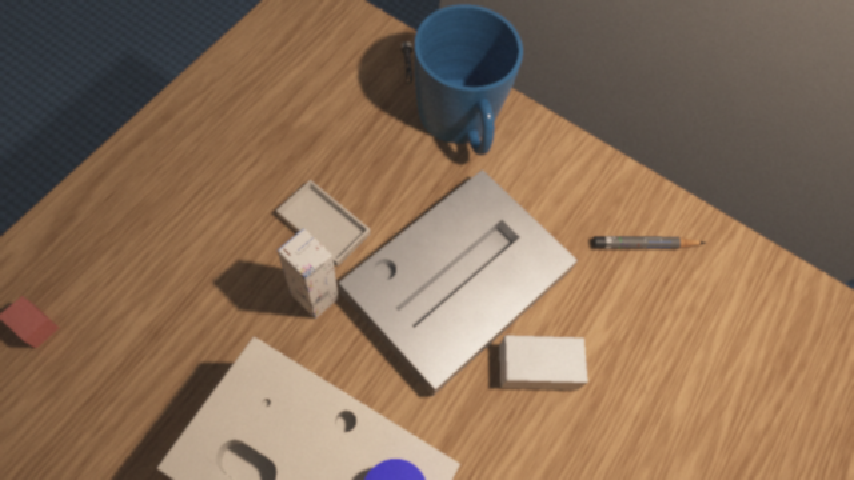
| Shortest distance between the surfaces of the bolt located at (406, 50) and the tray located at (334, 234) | 135 mm |
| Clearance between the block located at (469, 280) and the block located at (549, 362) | 5 mm |
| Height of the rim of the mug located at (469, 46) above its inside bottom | 85 mm |
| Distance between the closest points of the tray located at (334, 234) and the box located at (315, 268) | 18 mm |
